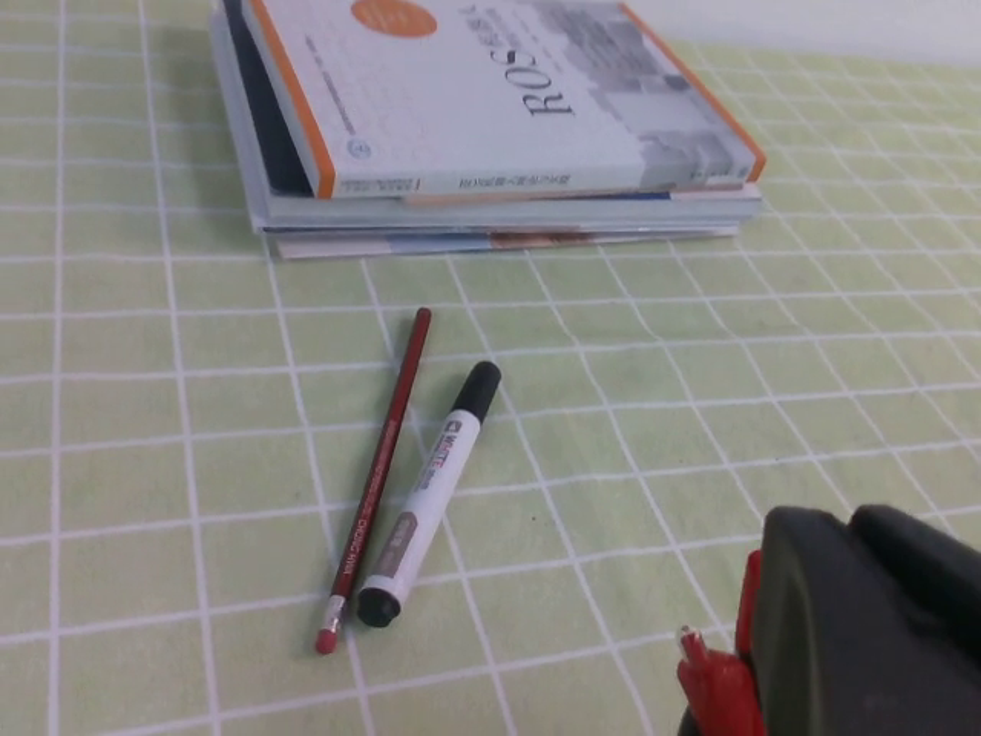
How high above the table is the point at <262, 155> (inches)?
1.5 in
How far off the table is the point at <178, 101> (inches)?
0.0 in
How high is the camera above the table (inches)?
11.9 in
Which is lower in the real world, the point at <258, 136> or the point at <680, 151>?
The point at <258, 136>
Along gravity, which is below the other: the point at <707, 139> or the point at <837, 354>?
The point at <837, 354>
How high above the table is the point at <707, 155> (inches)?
2.3 in
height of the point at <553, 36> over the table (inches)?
2.4 in
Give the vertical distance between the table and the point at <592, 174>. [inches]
2.0 in
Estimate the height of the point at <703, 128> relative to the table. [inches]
2.4 in
